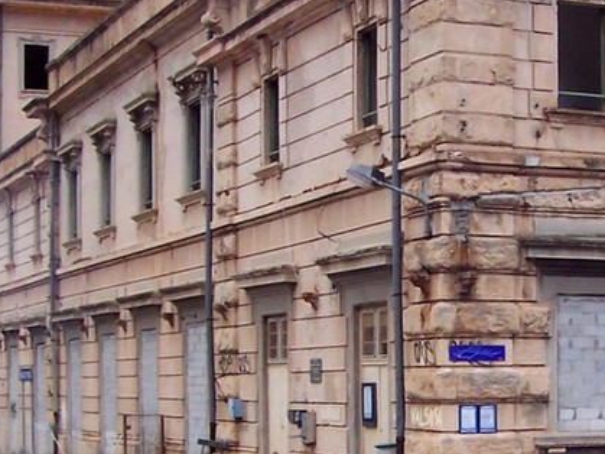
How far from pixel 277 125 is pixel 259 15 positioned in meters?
1.62

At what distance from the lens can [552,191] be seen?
1857 centimetres

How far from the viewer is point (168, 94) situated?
92.7 feet

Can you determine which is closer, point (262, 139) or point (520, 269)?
point (520, 269)

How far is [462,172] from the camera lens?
1812 centimetres

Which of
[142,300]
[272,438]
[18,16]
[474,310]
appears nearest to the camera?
[474,310]

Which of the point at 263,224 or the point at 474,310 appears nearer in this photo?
the point at 474,310

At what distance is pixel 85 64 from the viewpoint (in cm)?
3364

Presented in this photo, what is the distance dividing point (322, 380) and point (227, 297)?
3604mm

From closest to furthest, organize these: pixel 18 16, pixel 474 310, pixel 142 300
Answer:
pixel 474 310
pixel 142 300
pixel 18 16

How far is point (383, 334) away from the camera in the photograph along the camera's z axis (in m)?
19.9

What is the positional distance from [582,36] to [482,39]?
5.45ft

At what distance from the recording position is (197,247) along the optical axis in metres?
26.4

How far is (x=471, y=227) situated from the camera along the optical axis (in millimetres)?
18084

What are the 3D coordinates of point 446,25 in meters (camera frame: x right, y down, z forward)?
(1.67, -2.33, 18.26)

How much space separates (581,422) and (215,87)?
31.0 feet

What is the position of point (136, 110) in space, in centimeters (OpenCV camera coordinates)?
(-308, -216, 2977)

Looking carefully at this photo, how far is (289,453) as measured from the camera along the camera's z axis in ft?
74.2

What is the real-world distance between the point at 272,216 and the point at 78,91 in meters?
11.6

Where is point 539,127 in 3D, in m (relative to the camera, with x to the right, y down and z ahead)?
(2.82, -1.18, 18.75)

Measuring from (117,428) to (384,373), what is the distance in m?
12.4

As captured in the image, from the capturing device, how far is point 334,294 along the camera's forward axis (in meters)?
21.1

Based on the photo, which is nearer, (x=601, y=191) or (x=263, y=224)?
(x=601, y=191)
